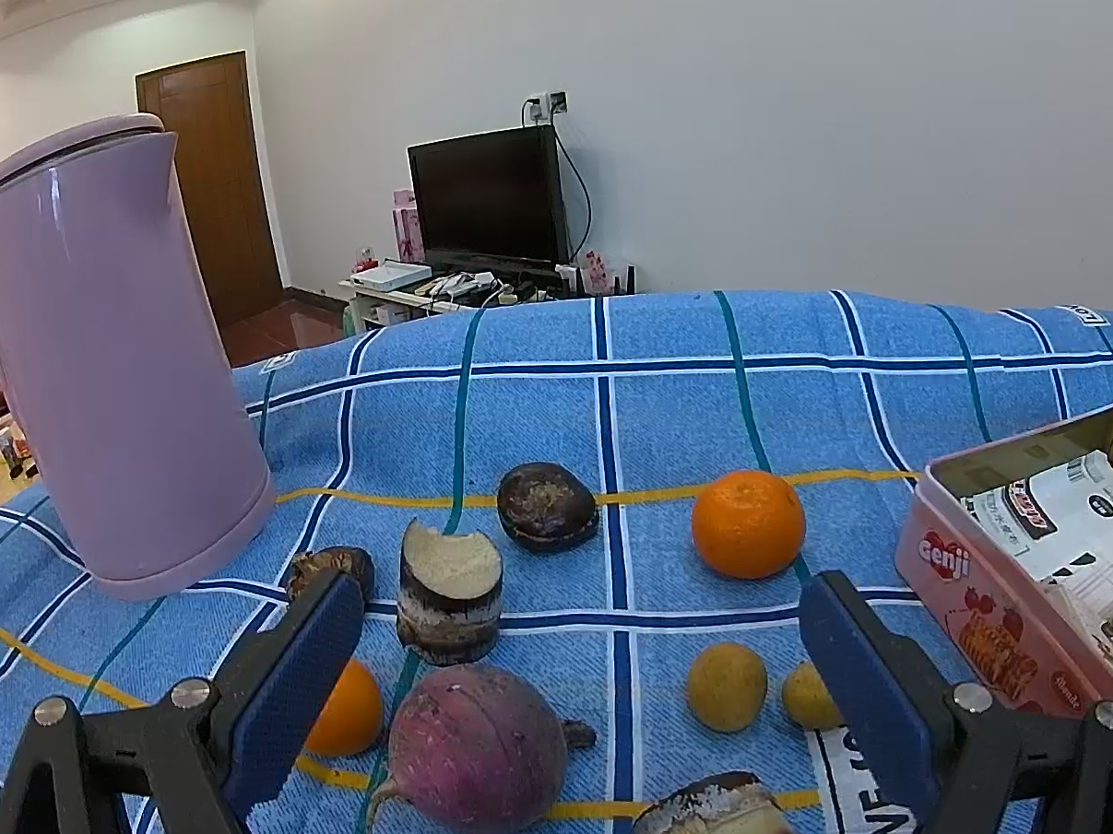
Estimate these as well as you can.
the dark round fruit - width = 5.0 centimetres
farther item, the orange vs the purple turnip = the orange
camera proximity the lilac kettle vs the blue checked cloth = the lilac kettle
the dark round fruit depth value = 27.2 centimetres
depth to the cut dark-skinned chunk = 20.6 centimetres
